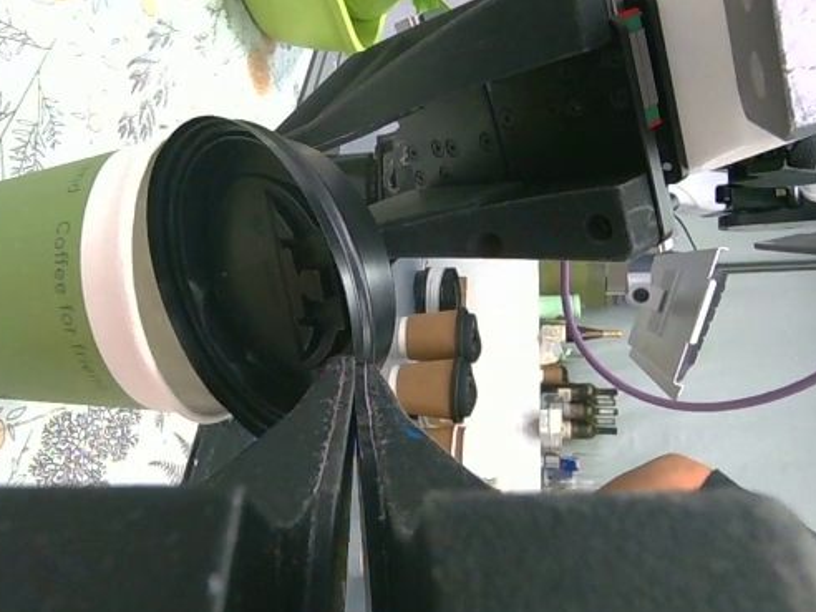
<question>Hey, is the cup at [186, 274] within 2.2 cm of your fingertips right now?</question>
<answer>no</answer>
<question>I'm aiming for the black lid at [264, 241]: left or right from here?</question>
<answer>left</answer>
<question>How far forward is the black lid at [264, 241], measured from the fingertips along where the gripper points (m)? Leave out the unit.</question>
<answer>0.028</answer>
